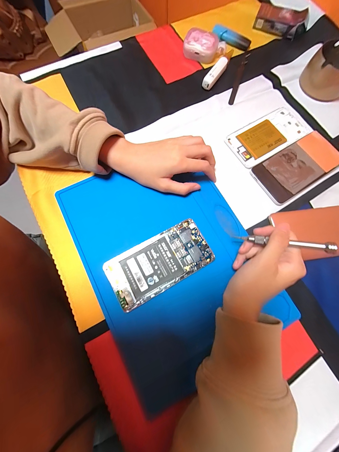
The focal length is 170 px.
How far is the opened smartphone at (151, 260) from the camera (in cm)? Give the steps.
Opposite edges: (113, 291), (205, 239)
Real size across the line of sight ≈ 14.9 cm
Size in pixels = sqrt((205 - 113)^2 + (291 - 239)^2) = 106 px
Depth = focal length * real size / size in pixels = 170 * 14.9 / 106 = 23.9 cm
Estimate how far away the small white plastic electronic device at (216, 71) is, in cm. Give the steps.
Opposite edges: (226, 57), (203, 88)
Real size across the line of sight ≈ 7.4 cm
Size in pixels = sqrt((226 - 203)^2 + (88 - 57)^2) = 39 px
Depth = focal length * real size / size in pixels = 170 * 7.4 / 39 = 32.3 cm
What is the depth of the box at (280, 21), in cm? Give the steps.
Opposite edges: (255, 17), (306, 26)
Real size across the line of sight ≈ 11.1 cm
Size in pixels = sqrt((306 - 255)^2 + (26 - 17)^2) = 52 px
Depth = focal length * real size / size in pixels = 170 * 11.1 / 52 = 36.3 cm
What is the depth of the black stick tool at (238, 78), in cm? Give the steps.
Opposite edges: (247, 50), (229, 105)
Real size across the line of sight ≈ 11.3 cm
Size in pixels = sqrt((247 - 229)^2 + (105 - 50)^2) = 58 px
Depth = focal length * real size / size in pixels = 170 * 11.3 / 58 = 33.1 cm
